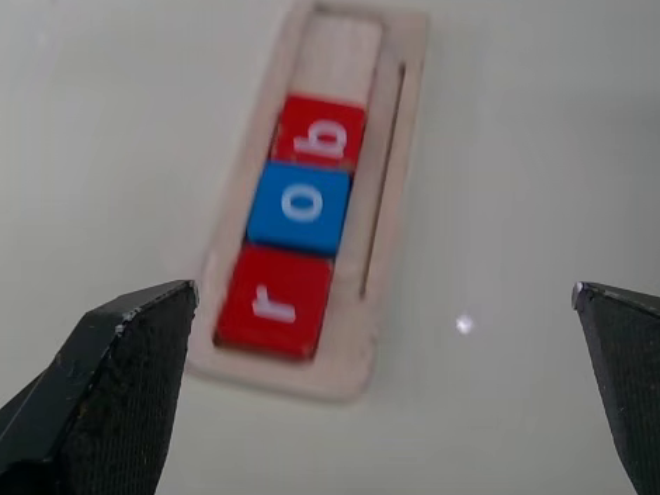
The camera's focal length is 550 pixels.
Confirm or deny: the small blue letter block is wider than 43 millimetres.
no

